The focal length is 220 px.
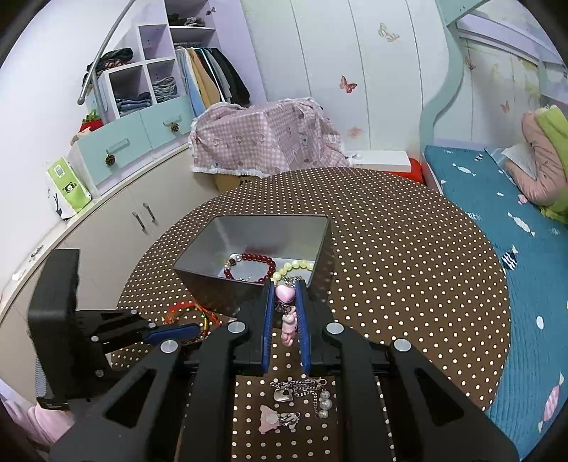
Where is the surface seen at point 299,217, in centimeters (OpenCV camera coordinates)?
(1.6, -1.5, 22.5)

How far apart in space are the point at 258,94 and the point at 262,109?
68.0 centimetres

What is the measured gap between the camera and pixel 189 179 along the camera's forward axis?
3.541 feet

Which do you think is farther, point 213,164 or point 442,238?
point 213,164

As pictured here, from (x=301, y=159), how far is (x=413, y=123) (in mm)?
842

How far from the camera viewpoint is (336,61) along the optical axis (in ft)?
3.645

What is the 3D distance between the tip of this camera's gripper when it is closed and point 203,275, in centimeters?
8.9

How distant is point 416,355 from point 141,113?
49.83 inches

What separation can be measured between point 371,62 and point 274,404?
1631 mm

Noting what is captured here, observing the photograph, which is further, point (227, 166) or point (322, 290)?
point (227, 166)

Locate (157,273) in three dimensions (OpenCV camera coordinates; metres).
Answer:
(-0.202, 0.067, 0.305)

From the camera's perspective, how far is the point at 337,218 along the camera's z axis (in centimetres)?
32.3

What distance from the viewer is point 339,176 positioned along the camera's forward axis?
438 mm

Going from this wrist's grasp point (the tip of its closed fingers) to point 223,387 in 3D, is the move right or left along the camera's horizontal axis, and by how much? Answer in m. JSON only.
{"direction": "left", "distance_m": 0.018}

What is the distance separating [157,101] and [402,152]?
1.583m

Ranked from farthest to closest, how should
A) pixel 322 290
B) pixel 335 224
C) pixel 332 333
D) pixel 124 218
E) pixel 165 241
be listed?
pixel 124 218 → pixel 165 241 → pixel 335 224 → pixel 322 290 → pixel 332 333

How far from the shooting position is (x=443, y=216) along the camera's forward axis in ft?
0.866

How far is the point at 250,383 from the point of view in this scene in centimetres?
15.6

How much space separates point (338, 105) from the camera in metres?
1.317

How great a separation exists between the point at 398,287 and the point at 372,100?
4.773 feet

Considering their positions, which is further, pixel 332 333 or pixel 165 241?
pixel 165 241

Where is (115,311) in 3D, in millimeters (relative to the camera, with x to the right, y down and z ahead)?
(-169, 80, 161)

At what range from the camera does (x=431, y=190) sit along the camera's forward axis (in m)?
0.324

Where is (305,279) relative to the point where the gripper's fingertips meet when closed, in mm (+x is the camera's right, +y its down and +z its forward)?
(23, 15, 105)

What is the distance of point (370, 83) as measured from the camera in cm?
112.8

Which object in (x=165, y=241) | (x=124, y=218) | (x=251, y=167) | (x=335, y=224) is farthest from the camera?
(x=251, y=167)

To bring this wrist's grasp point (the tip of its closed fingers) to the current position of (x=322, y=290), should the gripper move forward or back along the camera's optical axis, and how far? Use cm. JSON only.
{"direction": "forward", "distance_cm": 6.2}
